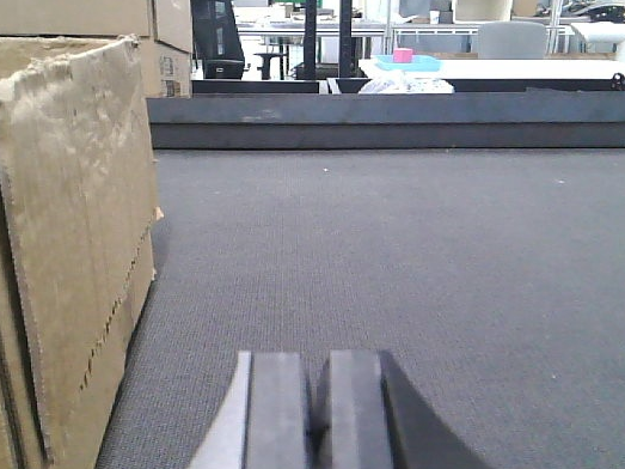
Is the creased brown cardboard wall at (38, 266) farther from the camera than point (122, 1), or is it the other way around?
I'd go with point (122, 1).
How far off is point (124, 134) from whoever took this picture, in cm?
I'd estimate 38.4 cm.
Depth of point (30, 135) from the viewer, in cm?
The depth is 20.9 cm.
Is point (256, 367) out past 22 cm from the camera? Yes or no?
No.
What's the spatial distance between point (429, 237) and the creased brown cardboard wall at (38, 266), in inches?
The distance is about 17.2 in.
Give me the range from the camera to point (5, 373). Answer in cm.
20.5 cm.
